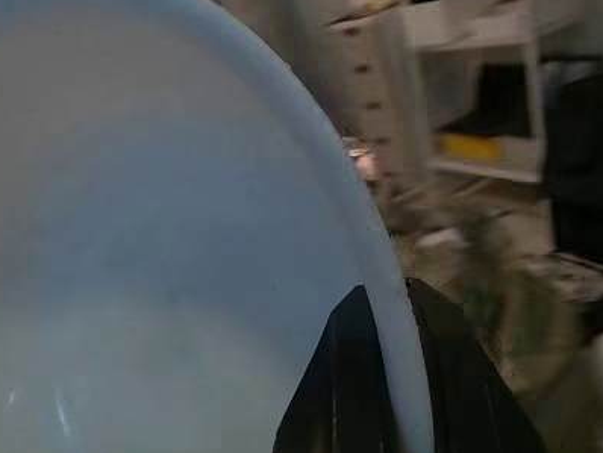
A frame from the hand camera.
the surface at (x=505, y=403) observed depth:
7.4 cm.
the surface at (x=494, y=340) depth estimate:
87.4 cm.
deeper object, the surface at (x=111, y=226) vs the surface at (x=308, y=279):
The surface at (x=111, y=226).
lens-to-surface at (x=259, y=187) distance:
11.2 cm.
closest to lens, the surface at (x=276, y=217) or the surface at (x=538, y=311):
The surface at (x=276, y=217).
